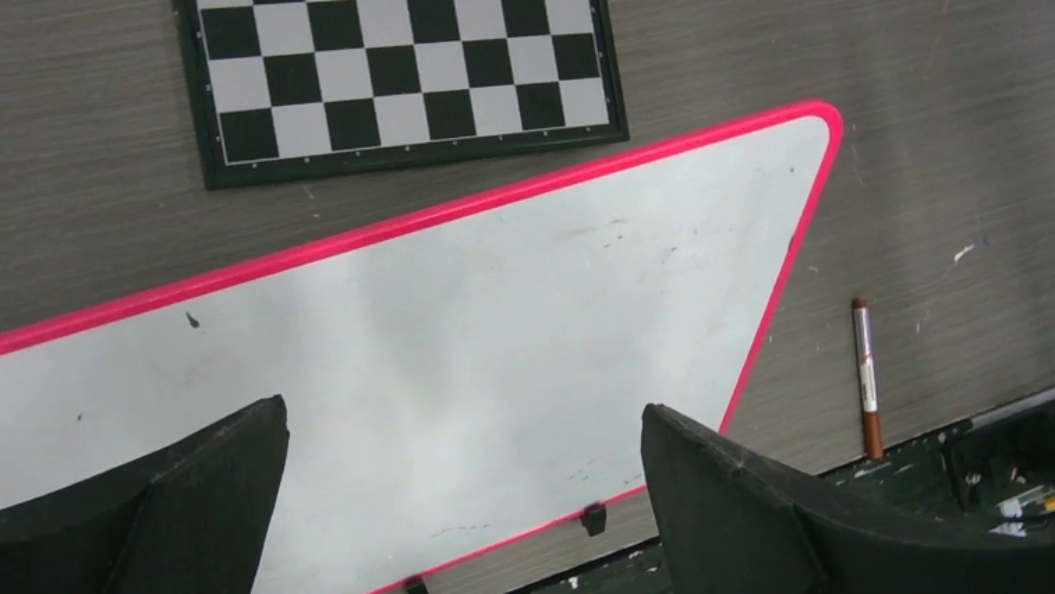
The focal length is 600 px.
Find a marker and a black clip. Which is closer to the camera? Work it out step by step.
Marker: at (873, 431), depth ≈ 53.5 cm
Black clip: at (593, 519), depth ≈ 44.6 cm
Depths: 44.6 < 53.5
Closer to the camera: black clip
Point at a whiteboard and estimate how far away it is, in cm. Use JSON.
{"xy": [466, 335], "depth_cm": 26.4}
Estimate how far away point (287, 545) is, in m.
0.338
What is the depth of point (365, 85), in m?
0.430
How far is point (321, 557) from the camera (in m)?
0.360
